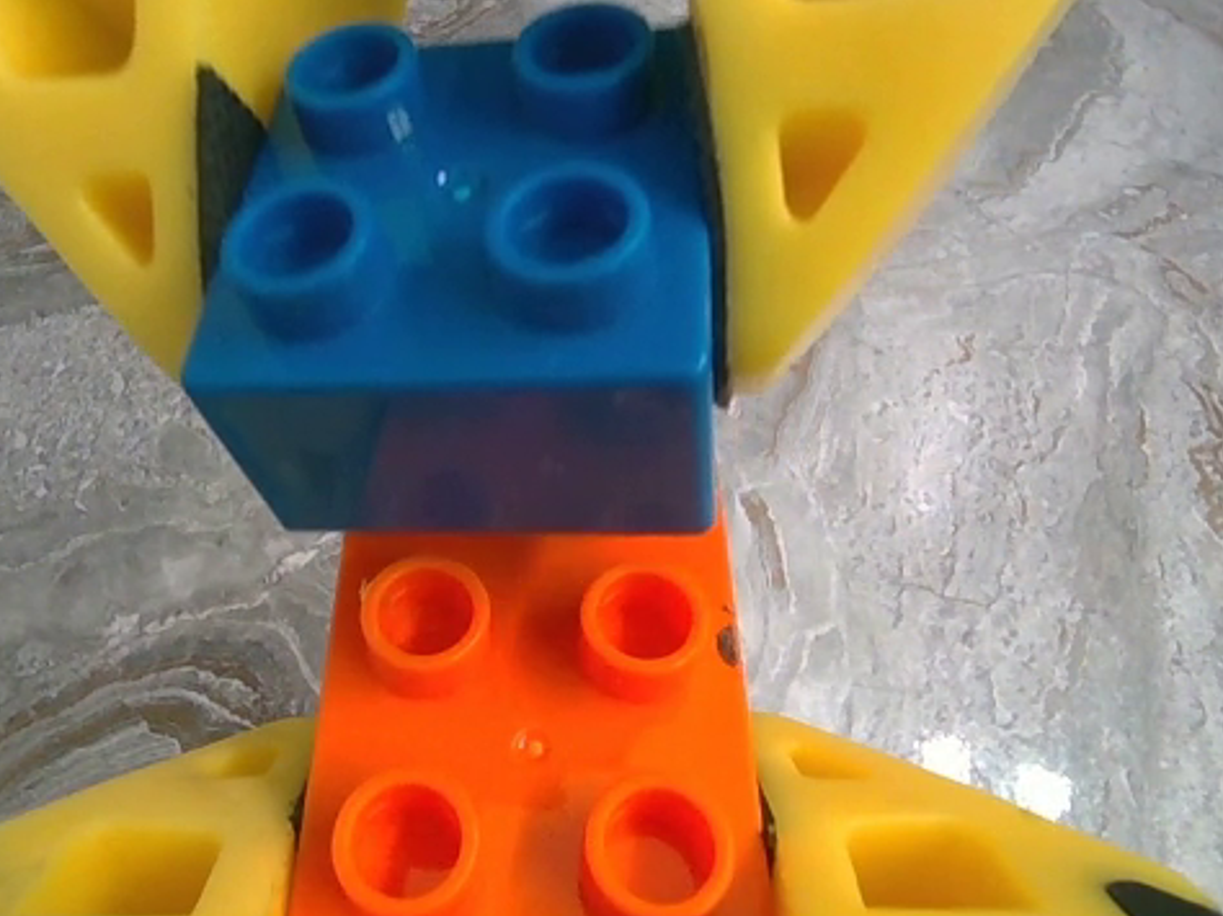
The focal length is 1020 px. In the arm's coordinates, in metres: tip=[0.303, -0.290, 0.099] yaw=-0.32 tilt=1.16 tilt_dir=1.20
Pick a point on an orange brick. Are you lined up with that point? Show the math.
Orange brick: at (527, 811)
Spot straight below the gripper: (527, 779)
Gap right in the picture ≈ -0.003 m
Gap up in the picture ≈ -0.010 m
Picture right, in the arm's axes = (cos(yaw), sin(yaw)) = (cos(-0.32), sin(-0.32)) = (0.949, -0.315)
Picture up, in the arm's axes = (-sin(yaw), cos(yaw)) = (0.315, 0.949)
Move = gap right × picture right + gap up × picture up = -0.003 × (0.949, -0.315) + (-0.010) × (0.315, 0.949) = (-0.006, -0.009) m
New position = tip + move = (0.303, -0.290) + (-0.006, -0.009) = (0.297, -0.299) m
Length of the move = √((-0.006)² + (-0.009)²) = 0.011 m
Lined up (within 0.02 m)? 0.011 < 0.02, so yes
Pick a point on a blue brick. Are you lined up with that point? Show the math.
Blue brick: at (463, 292)
Spot straight below the gripper: (527, 779)
Gap right in the picture ≈ -0.009 m
Gap up in the picture ≈ 0.010 m
Picture right, in the arm's axes = (cos(yaw), sin(yaw)) = (cos(-0.32), sin(-0.32)) = (0.949, -0.315)
Picture up, in the arm's axes = (-sin(yaw), cos(yaw)) = (0.315, 0.949)
Move = gap right × picture right + gap up × picture up = -0.009 × (0.949, -0.315) + 0.010 × (0.315, 0.949) = (-0.005, 0.012) m
New position = tip + move = (0.303, -0.290) + (-0.005, 0.012) = (0.298, -0.278) m
Length of the move = √((-0.005)² + 0.012²) = 0.013 m
Lined up (within 0.02 m)? 0.013 < 0.02, so yes
